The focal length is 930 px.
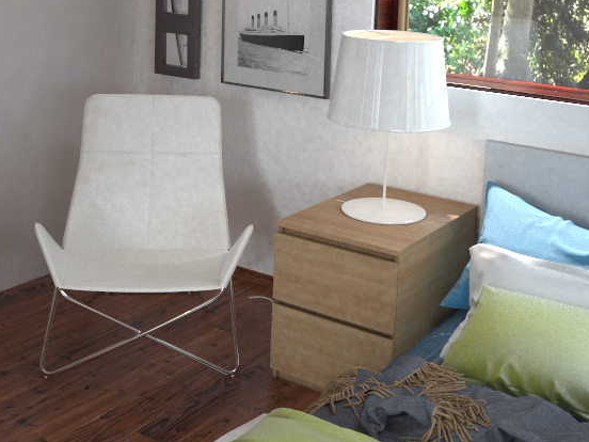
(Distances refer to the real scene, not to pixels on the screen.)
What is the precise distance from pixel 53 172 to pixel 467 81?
169cm

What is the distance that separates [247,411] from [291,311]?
0.32 metres

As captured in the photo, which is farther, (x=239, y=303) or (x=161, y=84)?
(x=161, y=84)

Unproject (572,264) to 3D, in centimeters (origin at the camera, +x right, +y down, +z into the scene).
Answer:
(80, 12, 282)

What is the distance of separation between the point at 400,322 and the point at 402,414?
0.67 meters

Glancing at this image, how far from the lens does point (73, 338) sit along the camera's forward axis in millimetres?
3365

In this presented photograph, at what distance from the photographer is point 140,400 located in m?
2.99

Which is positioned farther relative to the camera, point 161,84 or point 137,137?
point 161,84

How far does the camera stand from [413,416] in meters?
2.18

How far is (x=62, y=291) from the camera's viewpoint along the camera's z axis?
2.92 m

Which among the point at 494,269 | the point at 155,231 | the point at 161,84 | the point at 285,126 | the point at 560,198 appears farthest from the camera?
the point at 161,84

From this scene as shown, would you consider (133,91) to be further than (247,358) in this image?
Yes

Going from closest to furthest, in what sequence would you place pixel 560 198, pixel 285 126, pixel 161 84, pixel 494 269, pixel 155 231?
pixel 494 269
pixel 560 198
pixel 155 231
pixel 285 126
pixel 161 84

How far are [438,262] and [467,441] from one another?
3.30 feet

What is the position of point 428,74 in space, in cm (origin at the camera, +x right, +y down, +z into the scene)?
(42, -45, 288)

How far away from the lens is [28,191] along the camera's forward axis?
3714 millimetres

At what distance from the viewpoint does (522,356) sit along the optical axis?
7.91 ft

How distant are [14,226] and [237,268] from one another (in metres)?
0.91

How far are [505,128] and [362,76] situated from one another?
0.60 m

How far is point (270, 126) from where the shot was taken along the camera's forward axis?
12.2ft

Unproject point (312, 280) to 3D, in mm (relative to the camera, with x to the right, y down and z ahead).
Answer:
(53, 175, 2988)

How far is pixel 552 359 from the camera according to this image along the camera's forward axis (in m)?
2.38

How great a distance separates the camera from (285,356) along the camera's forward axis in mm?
3114
